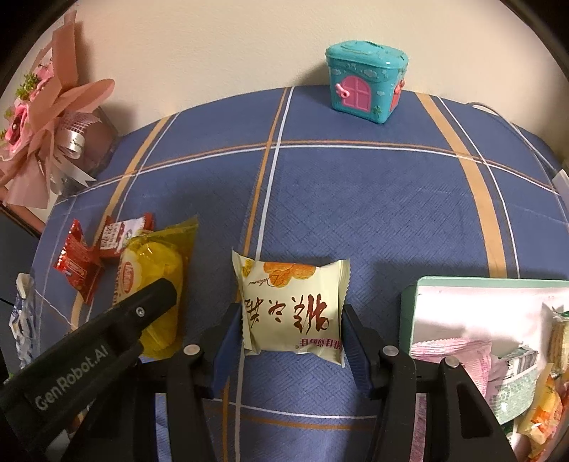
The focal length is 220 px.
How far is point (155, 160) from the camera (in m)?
0.24
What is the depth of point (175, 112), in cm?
30.3
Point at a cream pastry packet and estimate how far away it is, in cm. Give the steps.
Location: (292, 302)
Edges: (285, 352), (291, 263)
Span in the image = sqrt((291 - 285)^2 + (352 - 263)^2) = 89 px
Actual span ≈ 5.1 cm
Depth = focal length * actual span / span in the image = 220 * 5.1 / 89 = 12.6 cm
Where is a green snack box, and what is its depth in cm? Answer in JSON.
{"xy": [409, 306], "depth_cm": 10.9}
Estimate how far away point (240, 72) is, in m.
0.25
